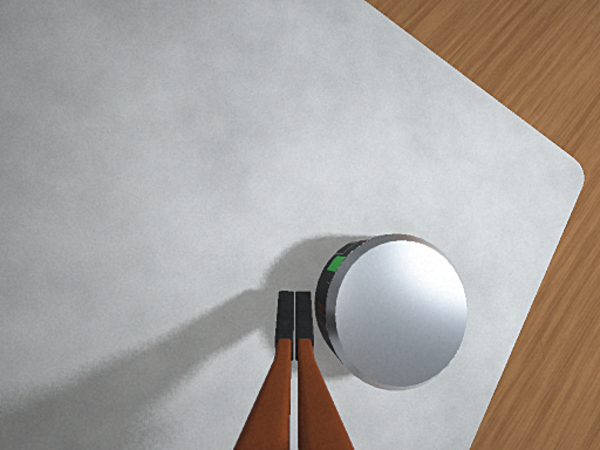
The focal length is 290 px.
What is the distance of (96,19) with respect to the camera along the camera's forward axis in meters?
0.172

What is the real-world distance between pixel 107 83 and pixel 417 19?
0.220m

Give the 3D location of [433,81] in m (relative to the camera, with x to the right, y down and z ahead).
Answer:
(0.098, -0.106, 0.210)

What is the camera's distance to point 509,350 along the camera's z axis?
0.203 metres

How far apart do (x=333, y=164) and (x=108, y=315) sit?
16.2 cm

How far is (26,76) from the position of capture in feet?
0.535

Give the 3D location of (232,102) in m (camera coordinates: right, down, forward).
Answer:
(-0.043, -0.078, 0.183)

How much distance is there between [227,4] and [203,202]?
132 millimetres

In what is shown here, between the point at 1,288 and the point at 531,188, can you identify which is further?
the point at 531,188

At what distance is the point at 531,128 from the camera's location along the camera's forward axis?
0.222 meters

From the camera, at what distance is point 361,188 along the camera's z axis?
193 mm

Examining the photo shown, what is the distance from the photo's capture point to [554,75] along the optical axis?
23.3 cm

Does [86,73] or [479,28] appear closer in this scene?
[86,73]

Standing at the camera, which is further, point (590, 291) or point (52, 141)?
point (590, 291)

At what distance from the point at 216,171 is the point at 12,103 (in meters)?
0.117

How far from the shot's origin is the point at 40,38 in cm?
16.6

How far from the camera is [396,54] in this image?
20.7 cm
